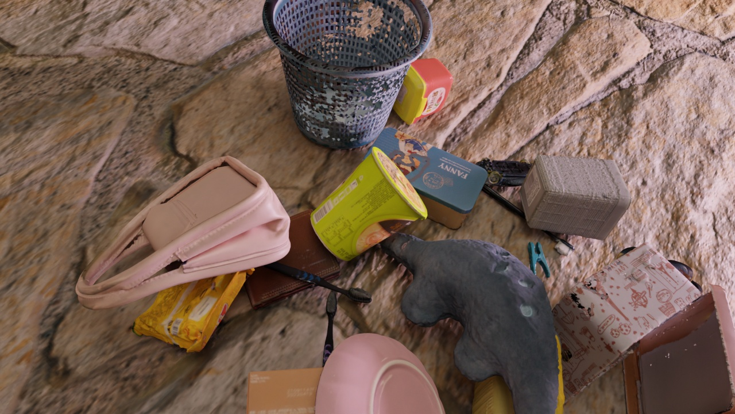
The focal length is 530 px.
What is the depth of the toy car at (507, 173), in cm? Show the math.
Endpoints: (476, 164), (530, 168)
Physical size ~ 8.3 cm
Apparent size = sqrt((530 - 476)**2 + (168 - 164)**2) = 54 px
Distance from the camera = focal length * physical size / apparent size = 530 * 8.3 / 54 = 81.5 cm
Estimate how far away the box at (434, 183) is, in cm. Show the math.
Endpoints: (373, 143), (479, 195)
Physical size ~ 17.0 cm
Apparent size = sqrt((479 - 373)**2 + (195 - 143)**2) = 118 px
Distance from the camera = focal length * physical size / apparent size = 530 * 17.0 / 118 = 76.4 cm
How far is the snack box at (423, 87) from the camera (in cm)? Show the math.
Endpoints: (437, 59), (408, 125)
Physical size ~ 11.6 cm
Apparent size = sqrt((437 - 408)**2 + (125 - 59)**2) = 72 px
Distance from the camera = focal length * physical size / apparent size = 530 * 11.6 / 72 = 85.4 cm
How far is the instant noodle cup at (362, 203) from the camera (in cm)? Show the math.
Endpoints: (321, 243), (406, 178)
Physical size ~ 13.8 cm
Apparent size = sqrt((406 - 321)**2 + (243 - 178)**2) = 107 px
Distance from the camera = focal length * physical size / apparent size = 530 * 13.8 / 107 = 68.4 cm
